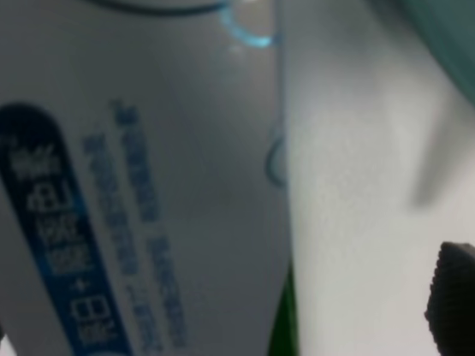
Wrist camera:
The side of the gripper that the plate at [440, 13] is on is the right.
For pointing at the plate at [440, 13], the required shift in the wrist image is up.
